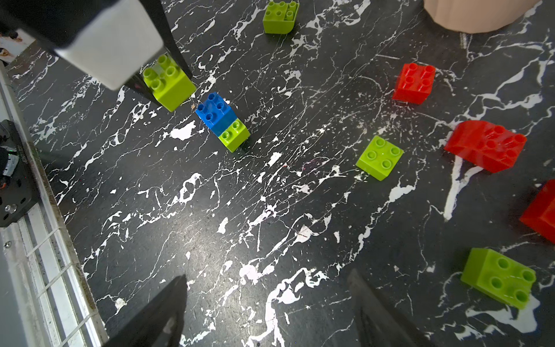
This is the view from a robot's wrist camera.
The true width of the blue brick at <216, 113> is 1.4 inches.
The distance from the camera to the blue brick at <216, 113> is 8.2 inches.
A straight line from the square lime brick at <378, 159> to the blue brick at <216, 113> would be 6.9 inches long.
